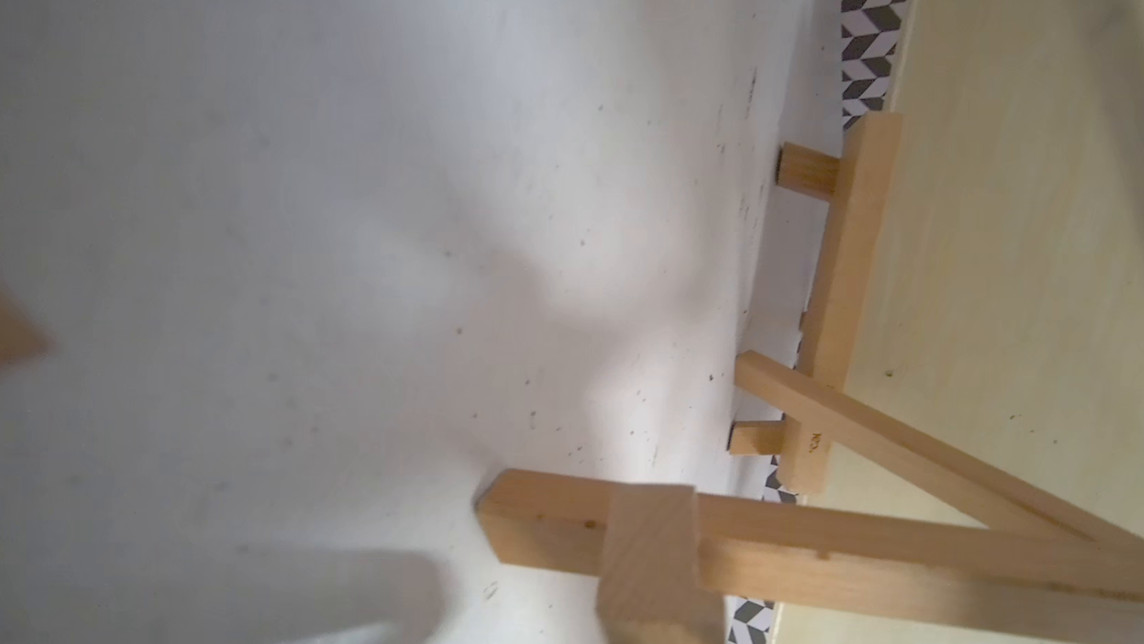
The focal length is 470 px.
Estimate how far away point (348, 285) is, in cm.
6.5
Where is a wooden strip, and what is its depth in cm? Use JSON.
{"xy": [1012, 507], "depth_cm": 15.5}
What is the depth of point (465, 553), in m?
0.110
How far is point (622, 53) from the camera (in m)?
0.111
